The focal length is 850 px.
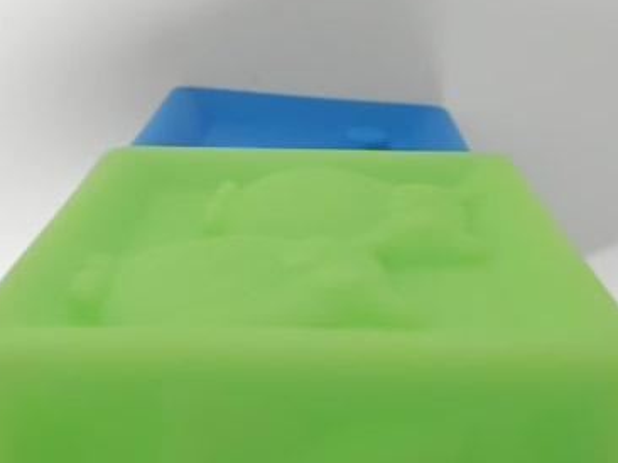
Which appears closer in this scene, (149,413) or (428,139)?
(149,413)

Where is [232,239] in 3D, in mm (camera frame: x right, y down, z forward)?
(-7, 1, 82)

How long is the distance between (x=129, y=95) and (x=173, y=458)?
10.7cm

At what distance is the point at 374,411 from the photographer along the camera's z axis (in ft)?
0.23

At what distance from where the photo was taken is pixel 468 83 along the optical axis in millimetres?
163

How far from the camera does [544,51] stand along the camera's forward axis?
6.31 inches

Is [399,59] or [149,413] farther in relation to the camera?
[399,59]

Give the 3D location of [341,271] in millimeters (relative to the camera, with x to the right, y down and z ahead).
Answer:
(3, 4, 78)

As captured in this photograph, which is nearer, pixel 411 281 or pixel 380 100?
pixel 411 281

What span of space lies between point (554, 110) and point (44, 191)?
0.10 m

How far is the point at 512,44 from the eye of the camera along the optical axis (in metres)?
0.16

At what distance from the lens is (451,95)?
16.4cm

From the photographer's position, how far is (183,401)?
0.222ft

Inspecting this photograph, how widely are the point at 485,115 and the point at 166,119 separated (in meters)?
0.06

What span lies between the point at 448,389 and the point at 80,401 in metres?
0.03

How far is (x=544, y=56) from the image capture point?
16.1cm

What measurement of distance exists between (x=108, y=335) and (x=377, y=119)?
9.9 cm

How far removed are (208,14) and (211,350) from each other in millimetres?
104

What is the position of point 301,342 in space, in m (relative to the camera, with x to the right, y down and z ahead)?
(-0.001, 0.009, 0.069)

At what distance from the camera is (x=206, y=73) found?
6.41 inches

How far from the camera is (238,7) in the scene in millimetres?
158
